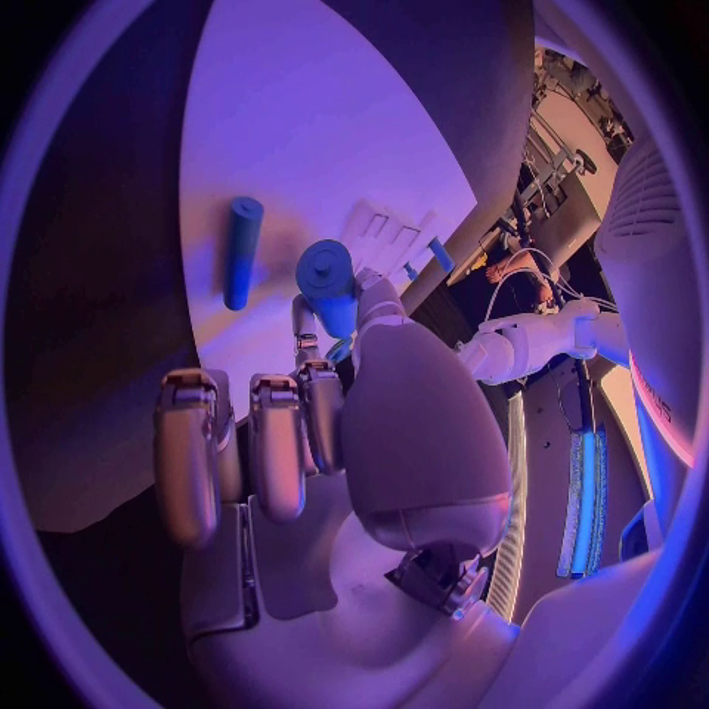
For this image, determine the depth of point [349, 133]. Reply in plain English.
Depth: 7.4 cm.

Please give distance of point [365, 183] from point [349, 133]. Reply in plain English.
3.5 cm or so.

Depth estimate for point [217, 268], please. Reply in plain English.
8.6 cm.

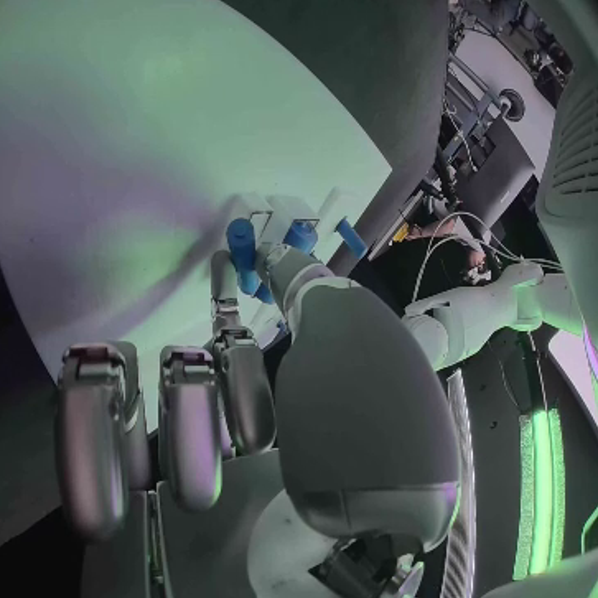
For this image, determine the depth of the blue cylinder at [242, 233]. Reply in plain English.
Depth: 11.0 cm.

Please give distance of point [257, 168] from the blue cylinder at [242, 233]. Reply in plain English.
3.0 cm or so.

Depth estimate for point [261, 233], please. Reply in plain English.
13.0 cm.

